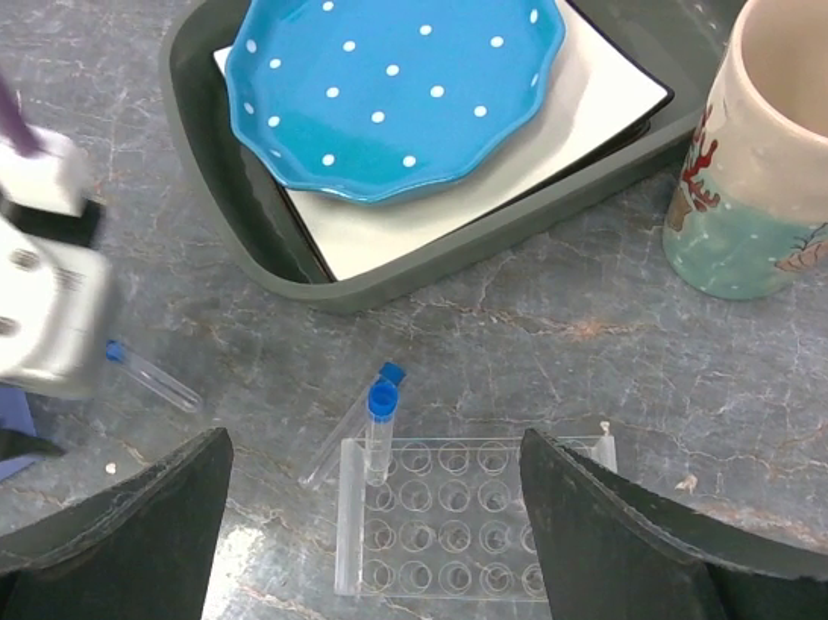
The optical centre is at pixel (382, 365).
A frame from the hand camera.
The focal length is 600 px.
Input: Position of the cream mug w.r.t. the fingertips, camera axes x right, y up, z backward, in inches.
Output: (6.1, 3.5, -3.2)
